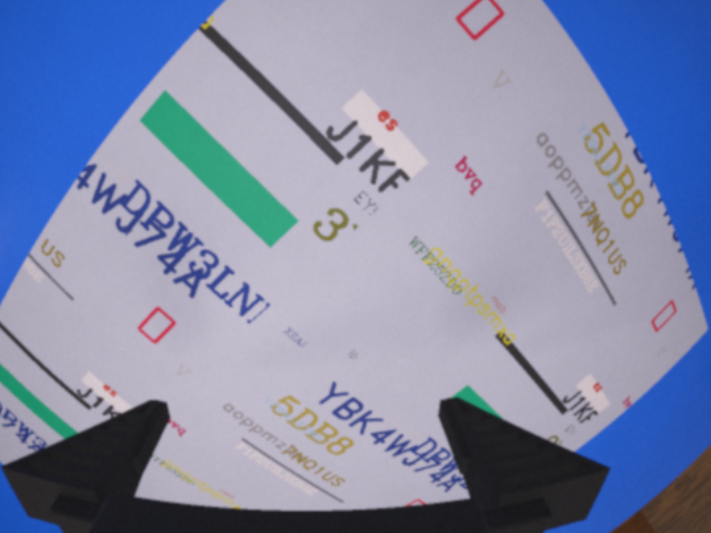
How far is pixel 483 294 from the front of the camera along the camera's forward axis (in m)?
0.126

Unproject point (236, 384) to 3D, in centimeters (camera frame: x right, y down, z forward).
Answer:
(-3.8, 3.9, 13.3)

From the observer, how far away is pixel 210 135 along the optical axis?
0.102 meters

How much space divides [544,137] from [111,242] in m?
0.128

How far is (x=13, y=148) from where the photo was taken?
3.83 inches

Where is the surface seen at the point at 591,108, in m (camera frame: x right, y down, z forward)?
(0.070, -0.044, 0.106)

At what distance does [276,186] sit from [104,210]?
2.03 inches

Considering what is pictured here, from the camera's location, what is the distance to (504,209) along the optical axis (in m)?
0.116

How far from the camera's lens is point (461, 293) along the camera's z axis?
0.125 m

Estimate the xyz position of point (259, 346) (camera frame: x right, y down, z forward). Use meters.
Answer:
(-0.029, 0.025, 0.127)

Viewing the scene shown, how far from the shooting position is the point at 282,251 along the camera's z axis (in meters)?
0.116

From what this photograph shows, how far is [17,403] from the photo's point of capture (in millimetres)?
134

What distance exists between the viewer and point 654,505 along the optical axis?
1602 millimetres

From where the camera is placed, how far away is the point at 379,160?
0.108 m
